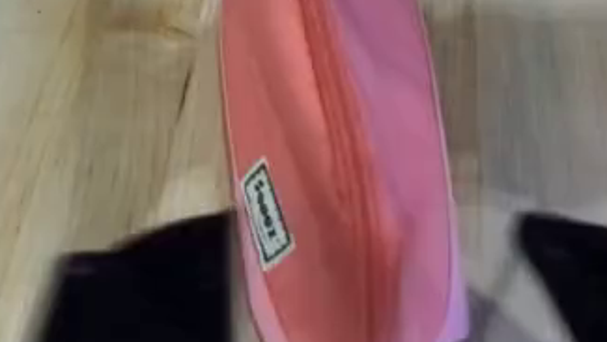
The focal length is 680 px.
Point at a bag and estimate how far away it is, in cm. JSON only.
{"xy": [333, 148], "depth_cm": 21.9}
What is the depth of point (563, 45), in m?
0.33
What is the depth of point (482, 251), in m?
0.28
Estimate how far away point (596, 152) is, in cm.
30.1
